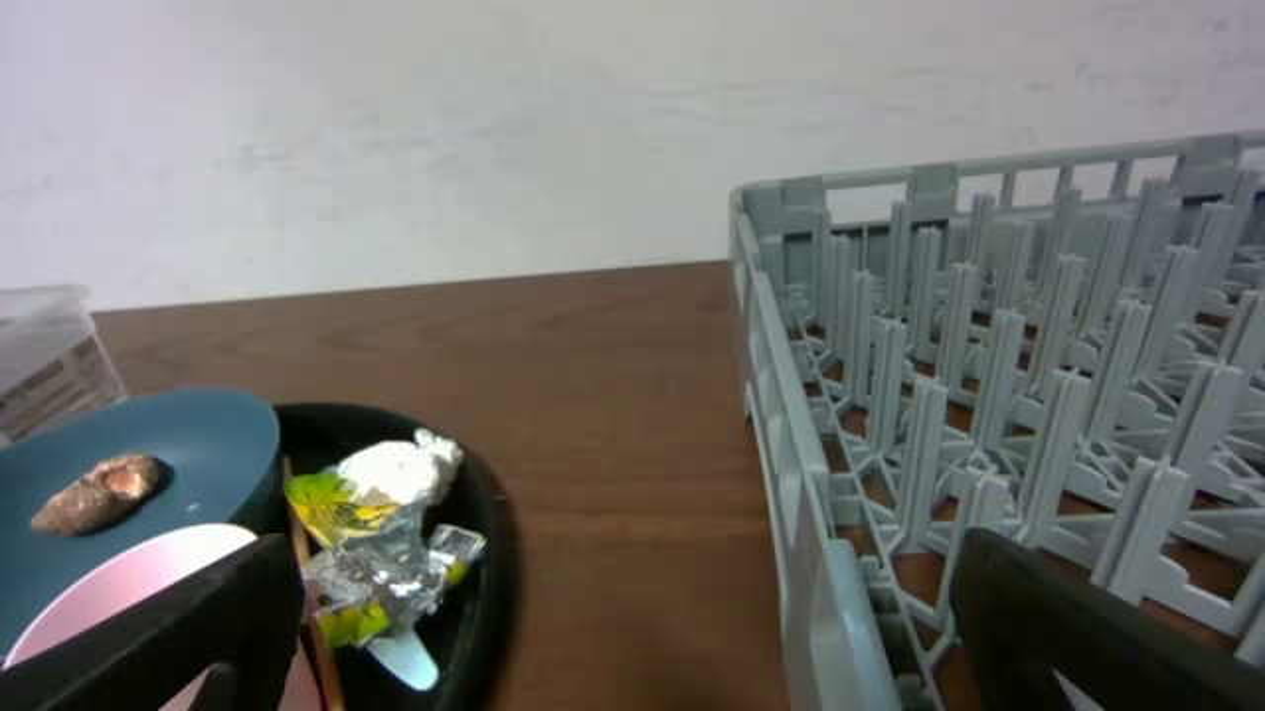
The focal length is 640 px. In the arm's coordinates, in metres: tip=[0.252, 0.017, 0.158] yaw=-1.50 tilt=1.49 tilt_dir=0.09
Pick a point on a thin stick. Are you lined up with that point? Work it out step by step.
Thin stick: at (327, 672)
Going straight down, the gripper lands: below the picture
Gap right in the picture ≈ -0.130 m
Gap up in the picture ≈ 0.080 m
Picture right, in the arm's axes = (cos(yaw), sin(yaw)) = (cos(-1.50), sin(-1.50)) = (0.071, -0.997)
Picture up, in the arm's axes = (-sin(yaw), cos(yaw)) = (0.997, 0.071)
Move = gap right × picture right + gap up × picture up = -0.130 × (0.071, -0.997) + 0.080 × (0.997, 0.071) = (0.071, 0.135) m
Target = tip + move = (0.252, 0.017) + (0.071, 0.135) = (0.323, 0.152) m
Distance to move = √(0.071² + 0.135²) = 0.153 m
Lined up (within 0.02 m)? 0.153 ≥ 0.02, so no
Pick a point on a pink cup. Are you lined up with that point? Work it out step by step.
Pink cup: at (186, 550)
Going straight down, the gripper lands: below the picture
Gap right in the picture ≈ -0.170 m
Gap up in the picture ≈ 0.096 m
Picture right, in the arm's axes = (cos(yaw), sin(yaw)) = (cos(-1.50), sin(-1.50)) = (0.071, -0.997)
Picture up, in the arm's axes = (-sin(yaw), cos(yaw)) = (0.997, 0.071)
Move = gap right × picture right + gap up × picture up = -0.170 × (0.071, -0.997) + 0.096 × (0.997, 0.071) = (0.084, 0.176) m
Target = tip + move = (0.252, 0.017) + (0.084, 0.176) = (0.336, 0.193) m
Distance to move = √(0.084² + 0.176²) = 0.195 m
Lined up (within 0.02 m)? 0.195 ≥ 0.02, so no
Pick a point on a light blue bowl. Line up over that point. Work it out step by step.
Light blue bowl: at (204, 427)
Going straight down, the gripper lands: below the picture
Gap right in the picture ≈ -0.291 m
Gap up in the picture ≈ 0.261 m
Picture right, in the arm's axes = (cos(yaw), sin(yaw)) = (cos(-1.50), sin(-1.50)) = (0.071, -0.997)
Picture up, in the arm's axes = (-sin(yaw), cos(yaw)) = (0.997, 0.071)
Move = gap right × picture right + gap up × picture up = -0.291 × (0.071, -0.997) + 0.261 × (0.997, 0.071) = (0.240, 0.309) m
Target = tip + move = (0.252, 0.017) + (0.240, 0.309) = (0.492, 0.326) m
Distance to move = √(0.240² + 0.309²) = 0.391 m
Lined up before the move (within 0.02 m)? 0.391 ≥ 0.02, so no
